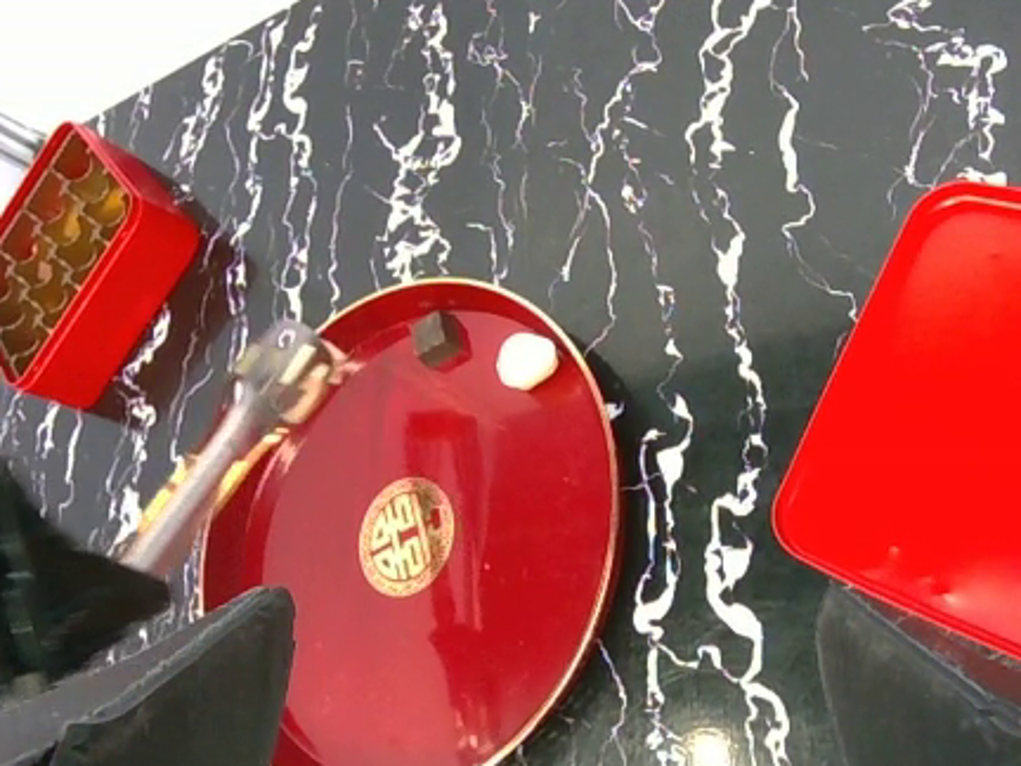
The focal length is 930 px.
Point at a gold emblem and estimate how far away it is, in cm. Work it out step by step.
Location: (407, 521)
Endpoints: (406, 478), (406, 594)
Size in pixels = 594 - 478 = 116 px
Actual size ≈ 6.9 cm
Distance from the camera = focal length × actual size / size in pixels = 930 × 6.9 / 116 = 55.3 cm
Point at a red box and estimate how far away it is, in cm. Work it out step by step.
Location: (88, 249)
Endpoints: (7, 379), (141, 165)
Size in pixels = √((141 - 7)² + (379 - 165)²) = 252 px
Actual size ≈ 20.3 cm
Distance from the camera = focal length × actual size / size in pixels = 930 × 20.3 / 252 = 74.9 cm
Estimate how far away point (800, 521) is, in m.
0.419
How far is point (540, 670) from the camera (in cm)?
47.2
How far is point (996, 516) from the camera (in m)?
0.381
